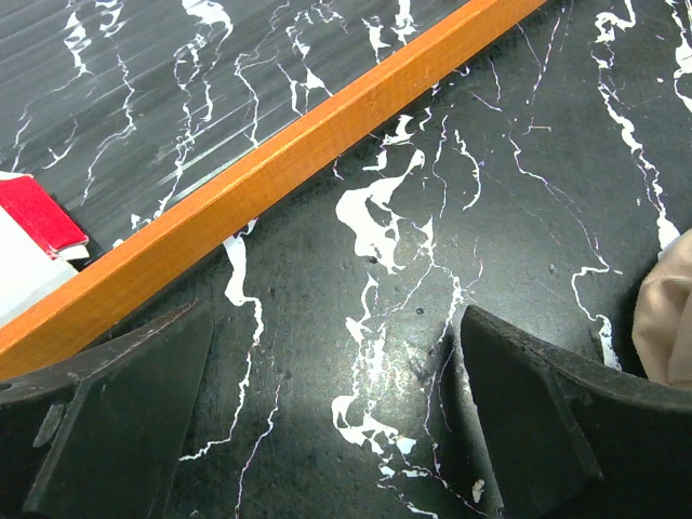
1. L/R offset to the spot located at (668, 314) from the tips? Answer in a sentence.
Laterally, the spot located at (668, 314) lies away from the gripper tips by 117mm right.
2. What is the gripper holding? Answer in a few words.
Nothing, it's empty.
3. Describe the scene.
Two dark gripper fingers reach over a black surface with white, marble-like veins. An orange-brown wooden bar runs diagonally across it, with a red and white object at the left edge. Part of something beige, which looks like fabric, shows at the right edge.
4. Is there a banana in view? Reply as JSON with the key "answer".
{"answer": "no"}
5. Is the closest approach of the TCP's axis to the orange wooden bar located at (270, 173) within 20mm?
nope
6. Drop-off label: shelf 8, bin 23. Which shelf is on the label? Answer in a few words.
Shelf 8
